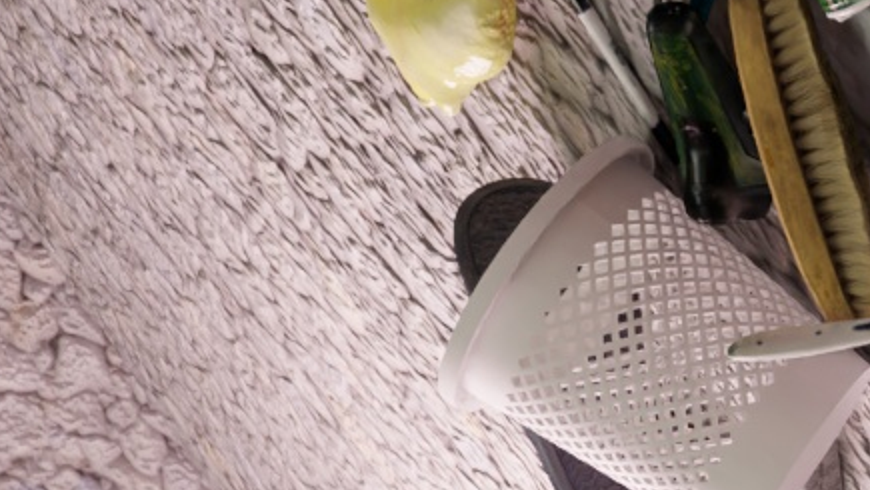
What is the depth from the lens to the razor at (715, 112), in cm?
101.2
